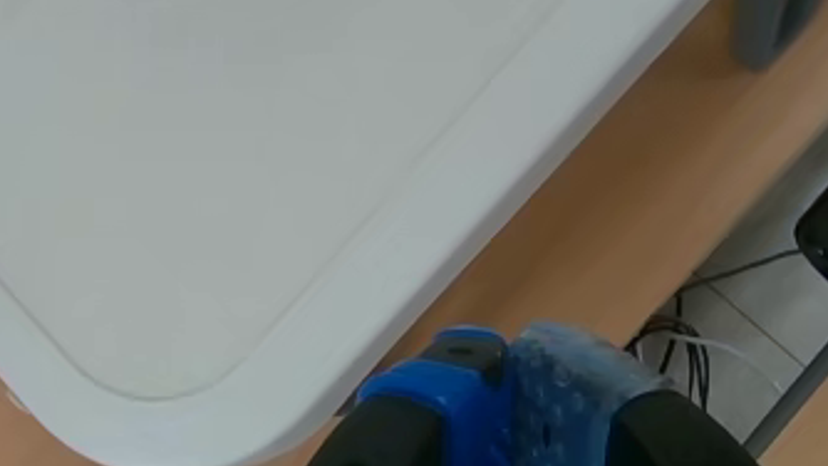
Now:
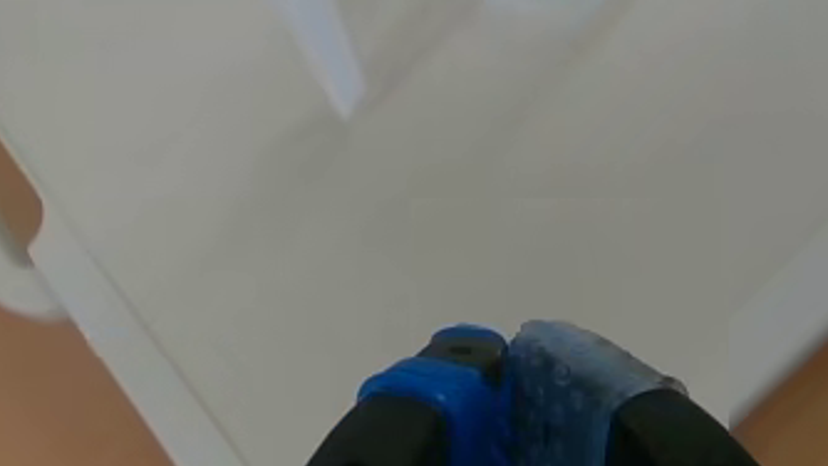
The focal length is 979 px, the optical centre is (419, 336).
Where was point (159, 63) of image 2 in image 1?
out of view
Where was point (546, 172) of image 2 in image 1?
out of view
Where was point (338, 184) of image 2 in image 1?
out of view
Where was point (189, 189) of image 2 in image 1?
out of view
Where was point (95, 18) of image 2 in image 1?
out of view
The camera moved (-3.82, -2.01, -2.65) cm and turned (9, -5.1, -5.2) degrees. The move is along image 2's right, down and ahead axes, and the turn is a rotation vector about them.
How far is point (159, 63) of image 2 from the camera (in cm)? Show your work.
Same point in image 1: out of view, so can't triangulate
Depth ≈ 36.7 cm
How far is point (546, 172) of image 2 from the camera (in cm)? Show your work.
Same point in image 1: out of view, so can't triangulate
Depth ≈ 30.9 cm
